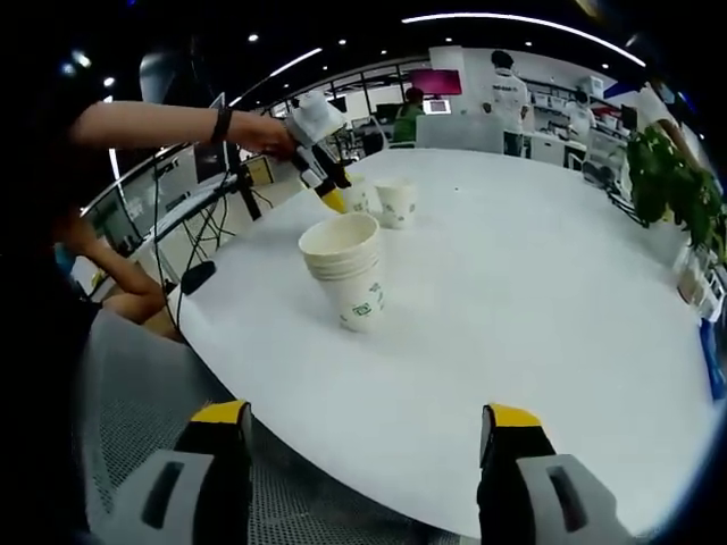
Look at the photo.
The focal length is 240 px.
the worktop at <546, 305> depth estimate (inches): 9.1
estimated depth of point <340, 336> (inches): 10.5
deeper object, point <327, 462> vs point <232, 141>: point <232, 141>
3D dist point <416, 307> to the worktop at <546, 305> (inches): 6.7
